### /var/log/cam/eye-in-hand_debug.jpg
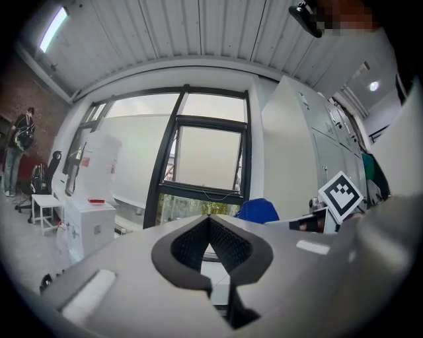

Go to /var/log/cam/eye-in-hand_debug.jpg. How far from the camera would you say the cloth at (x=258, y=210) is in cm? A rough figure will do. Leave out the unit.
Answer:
20
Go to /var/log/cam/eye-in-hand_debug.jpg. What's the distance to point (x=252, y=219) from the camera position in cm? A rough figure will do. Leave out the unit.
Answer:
19
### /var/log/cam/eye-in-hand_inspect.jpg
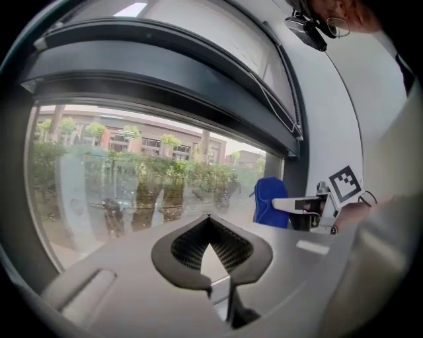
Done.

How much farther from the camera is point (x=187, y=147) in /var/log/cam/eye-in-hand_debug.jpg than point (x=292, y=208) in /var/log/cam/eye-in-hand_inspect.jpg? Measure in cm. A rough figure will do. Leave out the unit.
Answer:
108
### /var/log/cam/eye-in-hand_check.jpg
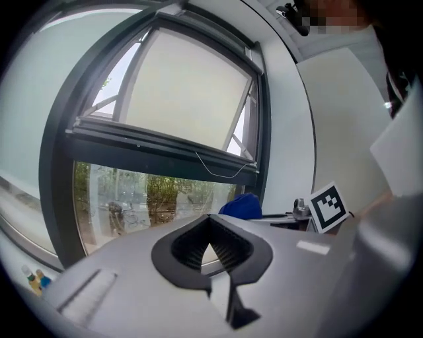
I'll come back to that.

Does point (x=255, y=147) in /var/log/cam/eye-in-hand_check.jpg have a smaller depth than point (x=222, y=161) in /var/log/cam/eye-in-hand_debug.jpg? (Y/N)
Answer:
Y
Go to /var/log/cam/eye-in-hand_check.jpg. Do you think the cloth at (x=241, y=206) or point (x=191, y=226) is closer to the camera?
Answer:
point (x=191, y=226)
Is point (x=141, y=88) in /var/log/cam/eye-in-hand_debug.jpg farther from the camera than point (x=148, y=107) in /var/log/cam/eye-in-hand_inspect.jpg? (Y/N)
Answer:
Y
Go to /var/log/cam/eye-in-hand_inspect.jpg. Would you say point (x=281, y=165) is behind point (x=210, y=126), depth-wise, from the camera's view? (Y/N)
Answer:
Y
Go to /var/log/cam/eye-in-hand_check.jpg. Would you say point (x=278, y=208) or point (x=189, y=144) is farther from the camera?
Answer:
point (x=278, y=208)
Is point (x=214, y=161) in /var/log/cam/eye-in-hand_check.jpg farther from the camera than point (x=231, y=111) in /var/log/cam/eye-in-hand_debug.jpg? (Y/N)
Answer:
N
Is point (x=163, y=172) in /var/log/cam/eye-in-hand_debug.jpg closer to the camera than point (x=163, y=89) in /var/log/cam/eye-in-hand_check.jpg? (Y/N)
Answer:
N
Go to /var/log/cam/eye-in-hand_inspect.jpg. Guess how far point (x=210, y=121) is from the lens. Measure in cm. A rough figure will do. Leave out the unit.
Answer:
20
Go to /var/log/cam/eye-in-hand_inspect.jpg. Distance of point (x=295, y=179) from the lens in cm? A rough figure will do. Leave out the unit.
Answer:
38
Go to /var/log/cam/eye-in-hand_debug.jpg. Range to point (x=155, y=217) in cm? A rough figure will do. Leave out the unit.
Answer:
93
